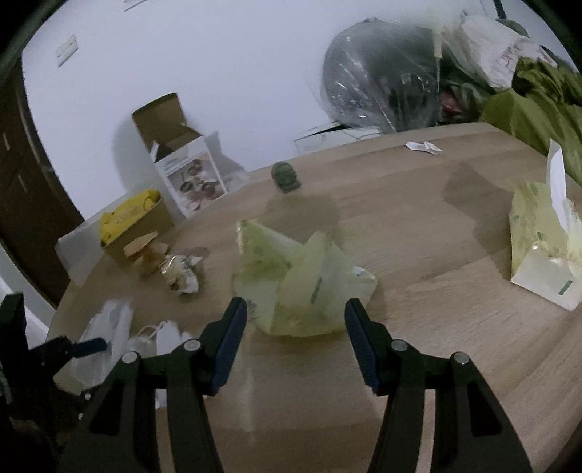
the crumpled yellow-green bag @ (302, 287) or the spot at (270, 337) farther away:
the spot at (270, 337)
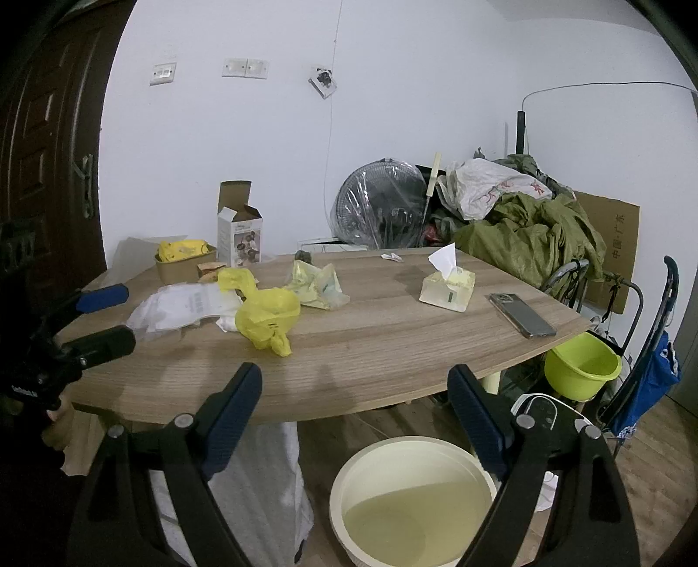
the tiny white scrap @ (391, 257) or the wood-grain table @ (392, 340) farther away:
the tiny white scrap
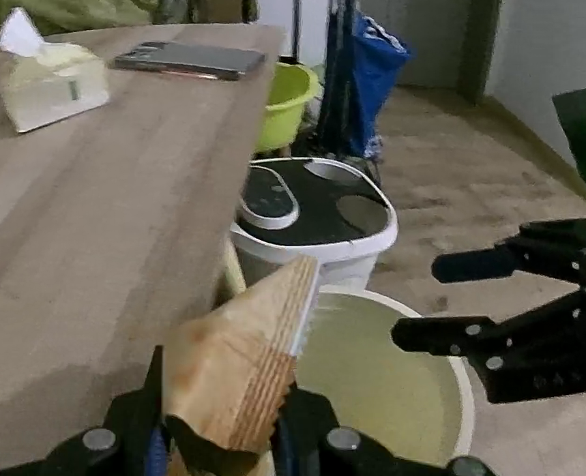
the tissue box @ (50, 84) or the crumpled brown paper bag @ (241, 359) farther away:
the tissue box
